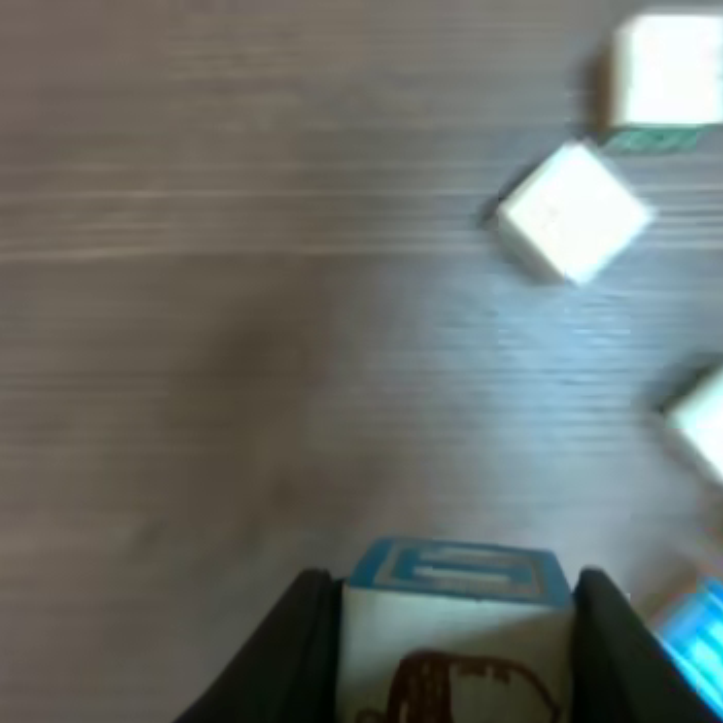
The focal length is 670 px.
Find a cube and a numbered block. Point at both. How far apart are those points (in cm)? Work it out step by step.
Cube: at (571, 215), depth ≈ 19.6 cm
Numbered block: at (458, 614), depth ≈ 8.1 cm
Gap in the image plane ≈ 8.4 cm
Depth gap = 19.6 − 8.1 = 11.5 cm
Distance = √(gap in the image plane² + depth gap²) = √(8.4² + 11.5²) = 14.2 cm
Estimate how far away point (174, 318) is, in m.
0.227
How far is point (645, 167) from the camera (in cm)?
22.7
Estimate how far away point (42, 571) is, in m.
0.230
